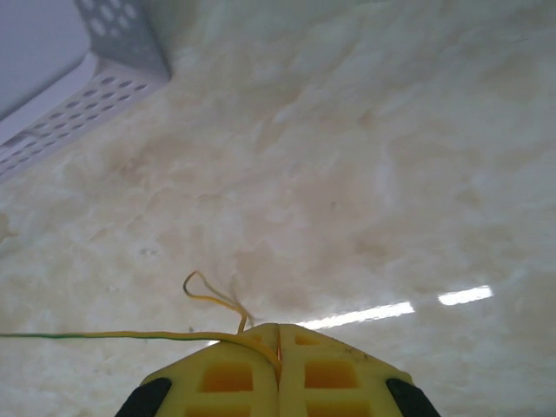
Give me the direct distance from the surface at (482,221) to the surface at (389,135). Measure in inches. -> The distance is about 3.0 inches.
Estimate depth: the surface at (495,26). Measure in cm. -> I'd say 18.9 centimetres.
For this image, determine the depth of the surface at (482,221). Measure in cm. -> The camera is 20.6 centimetres from the surface at (482,221).
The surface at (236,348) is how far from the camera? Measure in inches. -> Its depth is about 3.0 inches.
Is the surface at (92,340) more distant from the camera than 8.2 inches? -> Yes
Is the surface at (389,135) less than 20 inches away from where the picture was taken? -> Yes
